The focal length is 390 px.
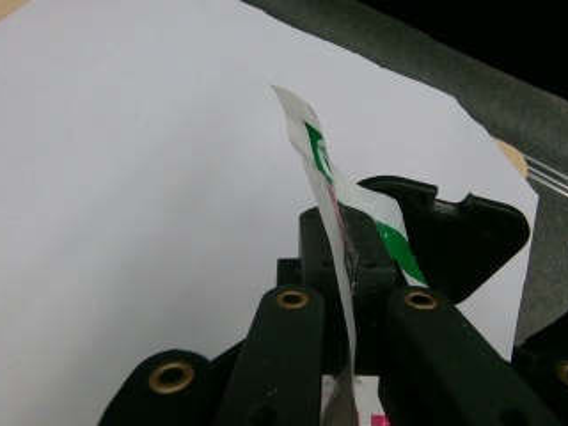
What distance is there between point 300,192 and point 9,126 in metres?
0.232

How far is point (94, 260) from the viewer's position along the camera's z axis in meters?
0.266

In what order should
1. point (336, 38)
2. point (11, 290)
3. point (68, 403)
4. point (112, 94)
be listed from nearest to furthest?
point (68, 403), point (11, 290), point (112, 94), point (336, 38)

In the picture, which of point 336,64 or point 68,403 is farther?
point 336,64

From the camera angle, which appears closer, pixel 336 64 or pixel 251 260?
pixel 251 260

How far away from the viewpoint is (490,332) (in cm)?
28.1

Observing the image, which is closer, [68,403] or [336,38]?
[68,403]

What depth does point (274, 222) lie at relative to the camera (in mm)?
298

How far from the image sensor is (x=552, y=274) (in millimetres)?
1094

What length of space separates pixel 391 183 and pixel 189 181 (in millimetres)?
214

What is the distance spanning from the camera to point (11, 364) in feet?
0.761

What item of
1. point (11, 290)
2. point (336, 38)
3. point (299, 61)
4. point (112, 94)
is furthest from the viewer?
point (336, 38)

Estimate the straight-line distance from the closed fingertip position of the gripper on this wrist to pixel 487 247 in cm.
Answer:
7.7

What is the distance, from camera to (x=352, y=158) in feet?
1.099

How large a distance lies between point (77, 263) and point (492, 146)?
37.1 centimetres

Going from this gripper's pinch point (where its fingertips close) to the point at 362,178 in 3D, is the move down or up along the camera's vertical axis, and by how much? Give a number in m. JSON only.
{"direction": "up", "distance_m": 0.037}

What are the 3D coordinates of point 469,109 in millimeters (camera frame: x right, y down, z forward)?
(664, -372, 1347)

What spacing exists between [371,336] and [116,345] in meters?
0.212

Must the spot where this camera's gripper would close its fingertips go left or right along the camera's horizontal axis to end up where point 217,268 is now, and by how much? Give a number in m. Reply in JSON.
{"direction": "left", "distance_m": 0.061}

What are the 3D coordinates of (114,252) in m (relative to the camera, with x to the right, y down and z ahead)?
(-0.117, 0.028, 0.270)

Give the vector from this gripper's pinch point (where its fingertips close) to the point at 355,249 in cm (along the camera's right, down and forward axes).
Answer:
(0.2, 0.2, -2.3)

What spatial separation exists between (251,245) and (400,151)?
0.164 meters

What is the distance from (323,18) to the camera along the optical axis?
1.442 meters

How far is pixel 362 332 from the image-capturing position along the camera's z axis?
3.26 inches

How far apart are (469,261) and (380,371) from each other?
3.84 inches

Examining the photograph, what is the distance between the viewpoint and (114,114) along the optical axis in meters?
0.321

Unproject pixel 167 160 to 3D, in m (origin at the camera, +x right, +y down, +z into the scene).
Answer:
(-0.092, -0.042, 0.309)
